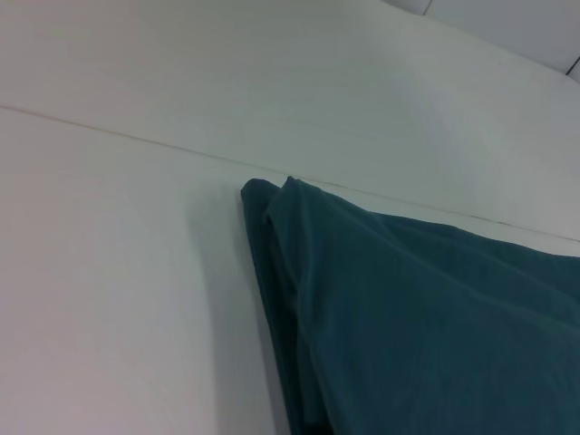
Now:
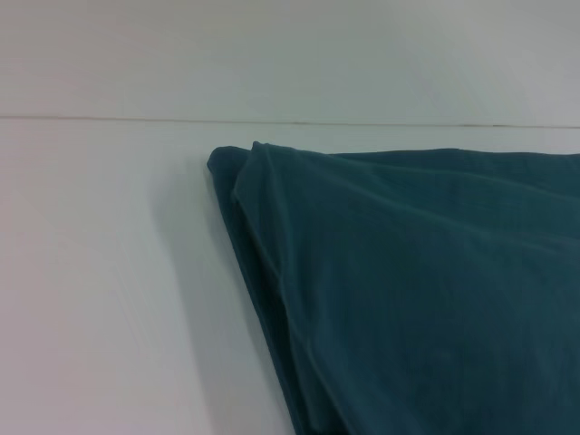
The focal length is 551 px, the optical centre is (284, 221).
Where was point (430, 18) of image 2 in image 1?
[440, 116]
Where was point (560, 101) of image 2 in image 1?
[546, 208]
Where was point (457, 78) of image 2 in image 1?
[458, 169]
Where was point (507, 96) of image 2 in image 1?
[501, 193]
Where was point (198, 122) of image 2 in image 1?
[234, 158]
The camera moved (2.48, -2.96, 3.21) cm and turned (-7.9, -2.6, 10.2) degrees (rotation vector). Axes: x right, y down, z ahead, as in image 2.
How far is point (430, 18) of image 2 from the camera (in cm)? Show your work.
Same point in image 1: (440, 116)
Lens distortion: small
Corrected for the turn = (440, 116) rotated by (7.9, 2.6, -10.2) degrees = (445, 3)
Disparity in x = 445 - 430 = 15 px
Pixels from centre = 445 - 284 = 161 px
Depth = (focal length * move right - pixels from centre * move ahead) / disparity = (551 * 2.48 - 161 * 3.21) / 15 = (1366.48 - 516.81) / 15 = 849.67 / 15 = 56.6 cm
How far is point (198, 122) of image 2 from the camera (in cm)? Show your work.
Same point in image 1: (234, 158)
Lens distortion: small
Corrected for the turn = (234, 158) rotated by (7.9, 2.6, -10.2) degrees = (241, 88)
Disparity in x = 241 - 198 = 43 px
Pixels from centre = 241 - 284 = -43 px
Depth = (focal length * move right - pixels from centre * move ahead) / disparity = (551 * 2.48 - (-43) * 3.21) / 43 = (1366.48 - (-138.03)) / 43 = 1504.51 / 43 = 35.0 cm
